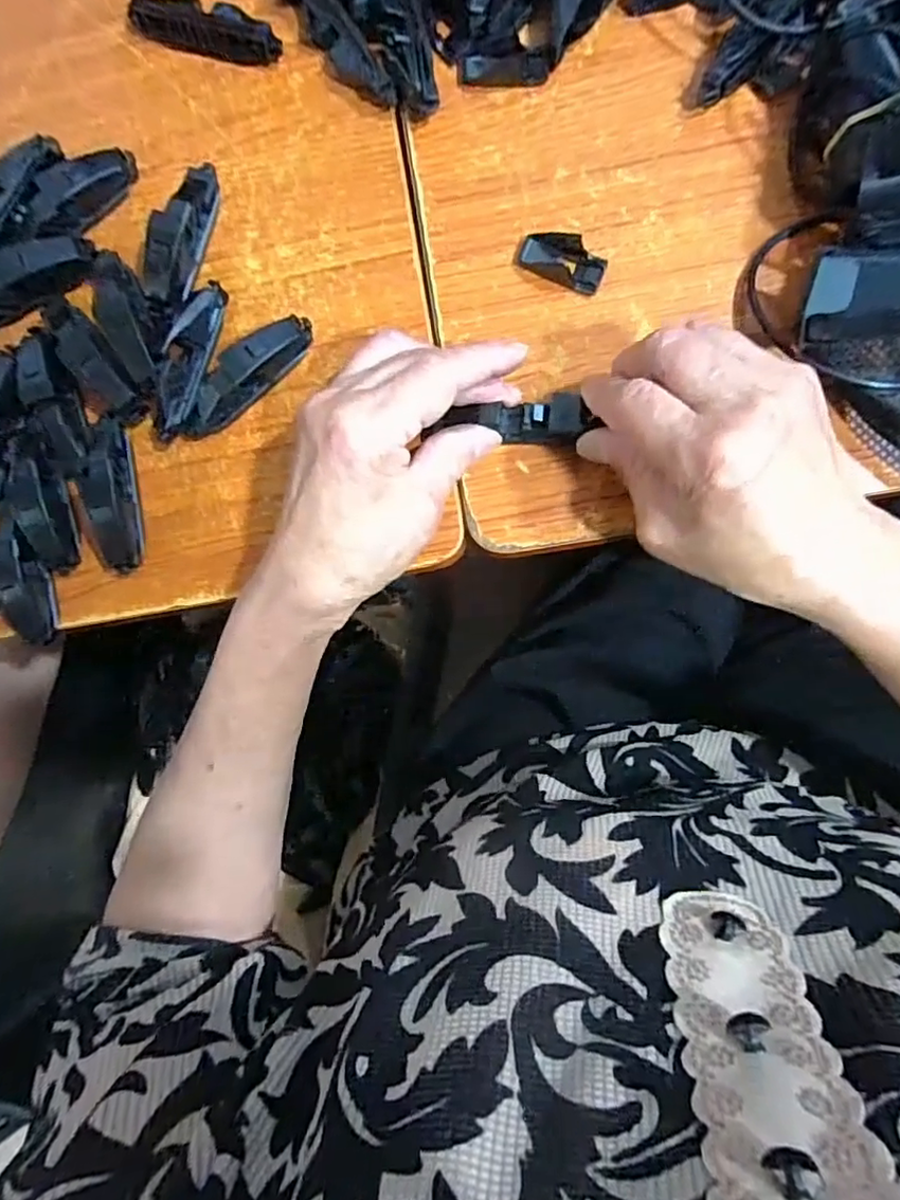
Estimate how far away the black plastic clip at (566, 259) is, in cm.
30.8
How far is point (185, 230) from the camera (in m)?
0.313
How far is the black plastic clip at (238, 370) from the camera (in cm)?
31.6
